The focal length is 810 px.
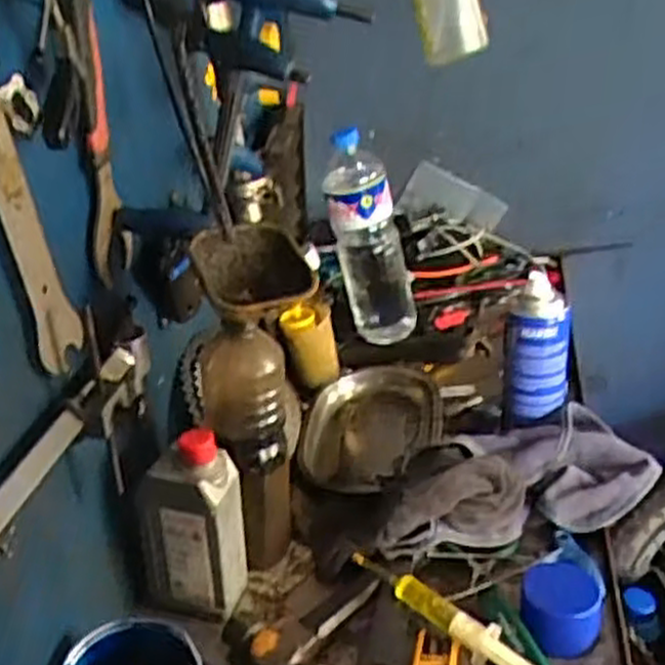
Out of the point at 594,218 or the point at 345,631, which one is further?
the point at 594,218

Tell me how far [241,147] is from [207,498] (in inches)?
15.85

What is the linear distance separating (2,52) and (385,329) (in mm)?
621

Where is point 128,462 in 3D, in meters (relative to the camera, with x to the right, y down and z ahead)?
(-0.164, 0.105, 0.641)

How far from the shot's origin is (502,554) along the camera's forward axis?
763 mm

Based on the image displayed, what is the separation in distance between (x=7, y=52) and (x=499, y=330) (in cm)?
77.4

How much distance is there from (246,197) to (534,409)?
0.391 meters

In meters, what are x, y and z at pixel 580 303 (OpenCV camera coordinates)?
(0.397, -0.046, 1.339)

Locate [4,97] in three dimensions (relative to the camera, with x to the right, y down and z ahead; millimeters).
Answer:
(-209, -149, 507)

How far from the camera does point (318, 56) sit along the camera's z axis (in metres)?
0.888

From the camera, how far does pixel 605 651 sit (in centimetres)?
67.5

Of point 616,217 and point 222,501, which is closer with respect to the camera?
point 222,501

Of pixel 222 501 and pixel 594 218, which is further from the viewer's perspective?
pixel 594 218

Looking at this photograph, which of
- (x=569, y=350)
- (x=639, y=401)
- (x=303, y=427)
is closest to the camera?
(x=569, y=350)

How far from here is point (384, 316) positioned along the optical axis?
1115 mm

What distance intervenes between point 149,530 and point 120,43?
1.446ft

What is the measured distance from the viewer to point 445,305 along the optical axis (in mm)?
1059

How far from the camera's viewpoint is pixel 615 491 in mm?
794

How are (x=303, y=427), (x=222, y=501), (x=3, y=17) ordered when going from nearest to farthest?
1. (x=3, y=17)
2. (x=222, y=501)
3. (x=303, y=427)

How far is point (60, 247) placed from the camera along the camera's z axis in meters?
0.572

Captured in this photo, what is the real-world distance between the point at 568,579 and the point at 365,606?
178mm

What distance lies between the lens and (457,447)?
809 mm

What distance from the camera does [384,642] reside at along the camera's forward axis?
0.703 metres
